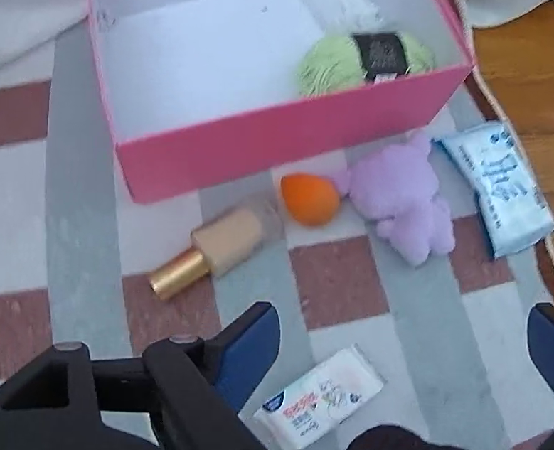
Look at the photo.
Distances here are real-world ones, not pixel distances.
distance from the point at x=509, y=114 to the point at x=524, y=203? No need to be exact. 12cm
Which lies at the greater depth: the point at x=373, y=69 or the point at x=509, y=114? the point at x=509, y=114
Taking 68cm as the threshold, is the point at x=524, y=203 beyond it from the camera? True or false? false
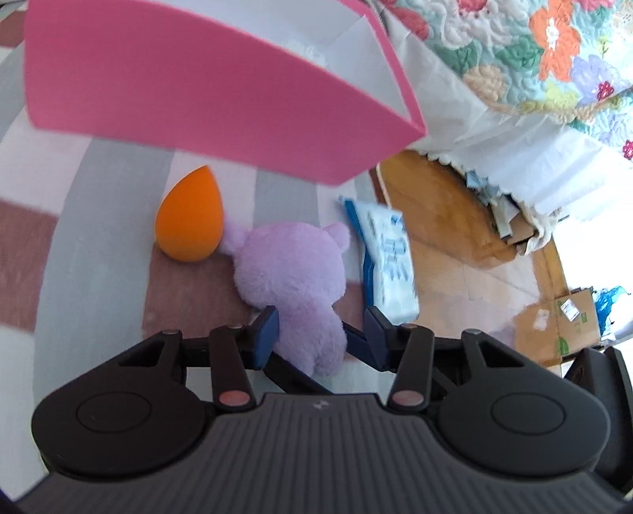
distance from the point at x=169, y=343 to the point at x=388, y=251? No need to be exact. 22cm
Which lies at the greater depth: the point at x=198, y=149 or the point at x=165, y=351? the point at x=198, y=149
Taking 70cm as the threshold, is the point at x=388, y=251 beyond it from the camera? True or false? false
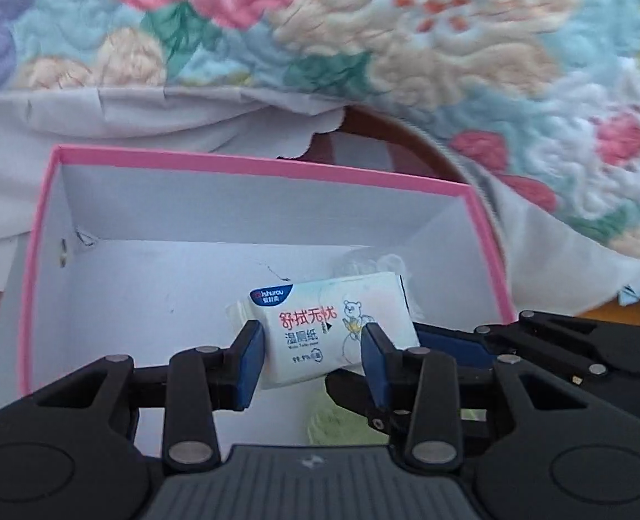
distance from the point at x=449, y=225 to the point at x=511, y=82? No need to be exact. 13cm
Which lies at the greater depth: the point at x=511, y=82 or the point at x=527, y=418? the point at x=511, y=82
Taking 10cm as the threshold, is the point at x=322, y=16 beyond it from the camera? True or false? true
